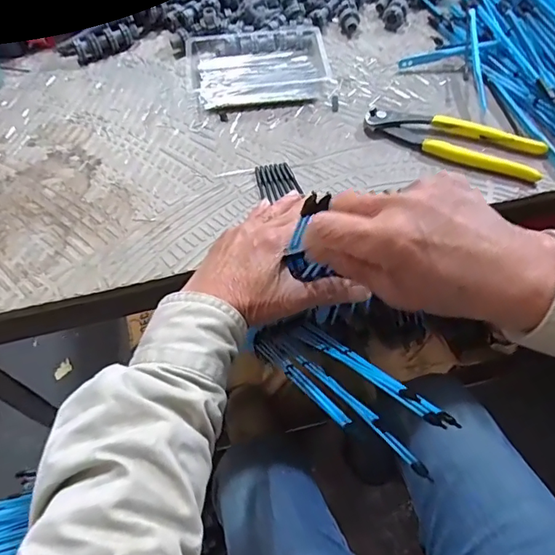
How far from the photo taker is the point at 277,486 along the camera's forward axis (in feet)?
1.65

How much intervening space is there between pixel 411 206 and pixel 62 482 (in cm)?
22.3

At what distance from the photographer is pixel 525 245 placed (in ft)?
0.80

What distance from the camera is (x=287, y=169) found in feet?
1.47

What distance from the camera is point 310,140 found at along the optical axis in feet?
1.54

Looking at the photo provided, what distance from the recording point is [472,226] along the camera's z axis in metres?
0.24

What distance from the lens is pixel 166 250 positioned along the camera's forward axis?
0.40 metres

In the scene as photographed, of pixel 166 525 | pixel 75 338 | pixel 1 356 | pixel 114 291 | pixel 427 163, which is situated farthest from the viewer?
pixel 75 338

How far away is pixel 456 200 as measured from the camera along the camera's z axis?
0.808 feet

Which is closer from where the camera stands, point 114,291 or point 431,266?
point 431,266

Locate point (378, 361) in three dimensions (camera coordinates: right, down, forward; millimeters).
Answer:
(204, 170, 974)

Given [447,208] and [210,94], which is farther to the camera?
[210,94]

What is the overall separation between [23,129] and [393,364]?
30.14 inches

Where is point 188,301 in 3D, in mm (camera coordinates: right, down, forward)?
(-59, 16, 319)

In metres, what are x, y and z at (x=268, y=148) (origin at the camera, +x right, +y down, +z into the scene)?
(-0.009, -0.125, 0.465)

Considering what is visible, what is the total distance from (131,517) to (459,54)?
1.709 feet

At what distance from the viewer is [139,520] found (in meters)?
0.23

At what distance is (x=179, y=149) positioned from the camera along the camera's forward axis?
47.0 cm

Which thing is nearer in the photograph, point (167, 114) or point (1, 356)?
point (167, 114)

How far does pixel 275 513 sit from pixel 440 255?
0.36 metres

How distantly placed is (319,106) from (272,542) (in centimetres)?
43.5

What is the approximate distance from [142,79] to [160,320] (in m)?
0.33

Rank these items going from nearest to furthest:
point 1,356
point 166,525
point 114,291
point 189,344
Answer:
point 166,525 < point 189,344 < point 114,291 < point 1,356
